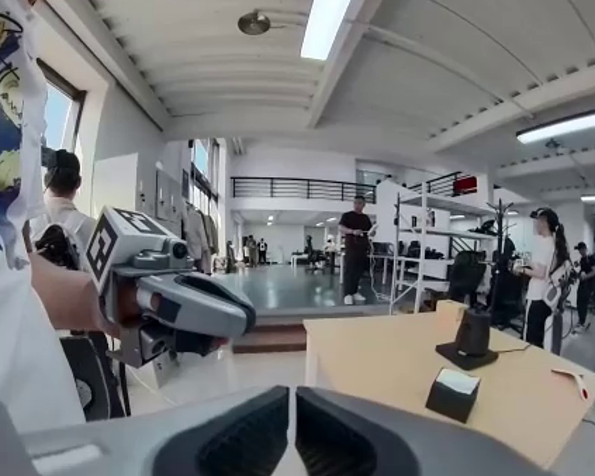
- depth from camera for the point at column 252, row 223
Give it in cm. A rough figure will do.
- roughly 537 cm
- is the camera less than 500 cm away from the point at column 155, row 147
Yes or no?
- yes
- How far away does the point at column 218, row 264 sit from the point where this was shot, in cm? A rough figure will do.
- roughly 505 cm
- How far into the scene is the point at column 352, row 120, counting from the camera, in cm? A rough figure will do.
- roughly 279 cm
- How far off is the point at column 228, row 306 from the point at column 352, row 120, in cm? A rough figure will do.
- roughly 323 cm
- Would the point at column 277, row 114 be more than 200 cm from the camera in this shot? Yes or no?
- yes
